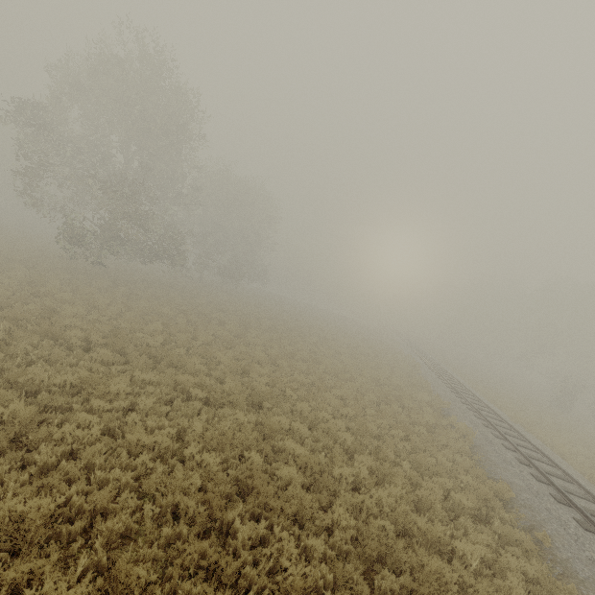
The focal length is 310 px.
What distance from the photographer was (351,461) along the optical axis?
947cm

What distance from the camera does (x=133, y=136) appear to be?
22884 mm

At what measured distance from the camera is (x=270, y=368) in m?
15.5

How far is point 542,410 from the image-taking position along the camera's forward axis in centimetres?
2773

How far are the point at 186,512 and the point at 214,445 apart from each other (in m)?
1.89

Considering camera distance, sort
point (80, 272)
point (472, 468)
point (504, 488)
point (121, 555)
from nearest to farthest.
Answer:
1. point (121, 555)
2. point (504, 488)
3. point (472, 468)
4. point (80, 272)

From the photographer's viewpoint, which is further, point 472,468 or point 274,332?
point 274,332

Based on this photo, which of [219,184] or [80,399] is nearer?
[80,399]

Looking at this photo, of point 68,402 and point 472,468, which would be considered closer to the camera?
point 68,402

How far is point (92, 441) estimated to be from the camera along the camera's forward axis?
22.2ft

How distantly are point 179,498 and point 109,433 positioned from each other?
3065 mm

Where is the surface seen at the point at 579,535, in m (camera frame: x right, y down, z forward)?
(7.90, 6.70, 8.53)

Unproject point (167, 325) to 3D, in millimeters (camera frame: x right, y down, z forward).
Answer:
(-6795, 1502, 16102)

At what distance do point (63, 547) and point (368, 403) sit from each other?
12.6 metres

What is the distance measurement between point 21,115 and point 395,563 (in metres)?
30.3

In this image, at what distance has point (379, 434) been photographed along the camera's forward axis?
1203 centimetres

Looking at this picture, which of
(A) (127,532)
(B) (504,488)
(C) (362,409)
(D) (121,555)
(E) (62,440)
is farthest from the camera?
(C) (362,409)

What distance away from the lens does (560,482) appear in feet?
38.9

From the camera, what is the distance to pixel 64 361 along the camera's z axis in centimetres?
974

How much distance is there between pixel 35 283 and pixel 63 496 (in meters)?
16.2

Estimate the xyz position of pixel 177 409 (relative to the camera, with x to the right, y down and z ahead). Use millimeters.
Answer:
(-3602, 3360, 9205)
